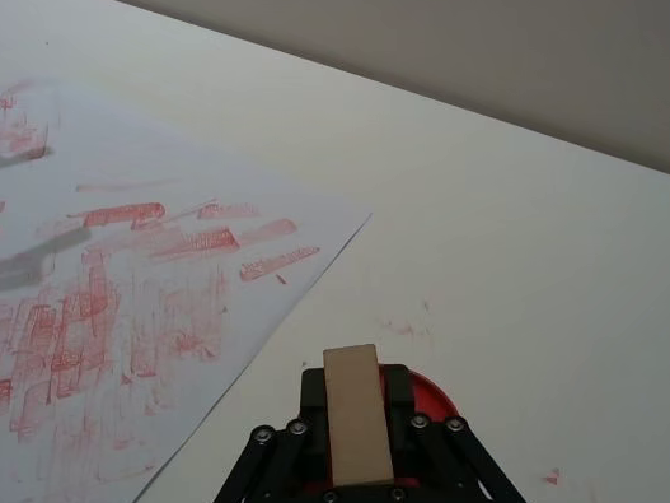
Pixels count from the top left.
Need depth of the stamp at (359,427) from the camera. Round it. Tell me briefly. Roughly 14 centimetres.
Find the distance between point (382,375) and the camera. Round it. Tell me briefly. I'd say 16 centimetres.
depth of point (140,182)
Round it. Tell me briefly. Looks like 29 centimetres.
